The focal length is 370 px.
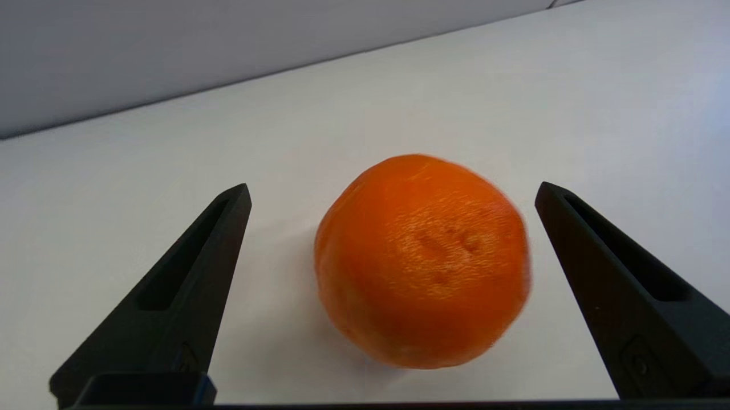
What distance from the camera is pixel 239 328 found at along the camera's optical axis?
0.153 m

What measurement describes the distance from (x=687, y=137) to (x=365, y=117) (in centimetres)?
24.9

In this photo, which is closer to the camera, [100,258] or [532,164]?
[100,258]

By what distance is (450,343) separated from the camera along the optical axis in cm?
10.5

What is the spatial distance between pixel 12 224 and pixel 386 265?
0.506ft

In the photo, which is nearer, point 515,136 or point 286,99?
point 286,99

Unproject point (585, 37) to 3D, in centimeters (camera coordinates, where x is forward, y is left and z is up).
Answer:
(28.7, -16.9, 13.6)

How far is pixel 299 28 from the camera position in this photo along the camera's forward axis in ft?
0.588

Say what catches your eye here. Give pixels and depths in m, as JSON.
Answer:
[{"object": "orange", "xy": [421, 262], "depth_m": 0.103}]

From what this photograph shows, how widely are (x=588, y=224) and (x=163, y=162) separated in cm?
17.2

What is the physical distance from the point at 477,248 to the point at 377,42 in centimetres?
16.0

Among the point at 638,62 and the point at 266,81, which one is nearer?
the point at 266,81

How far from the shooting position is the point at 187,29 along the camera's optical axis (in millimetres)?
151

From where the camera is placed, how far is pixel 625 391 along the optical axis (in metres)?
0.078

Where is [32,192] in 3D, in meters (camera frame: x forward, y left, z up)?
(0.152, 0.141, 0.007)

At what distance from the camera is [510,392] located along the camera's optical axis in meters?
0.172

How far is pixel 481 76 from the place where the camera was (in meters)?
0.241

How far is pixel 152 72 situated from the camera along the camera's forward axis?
16.2 cm
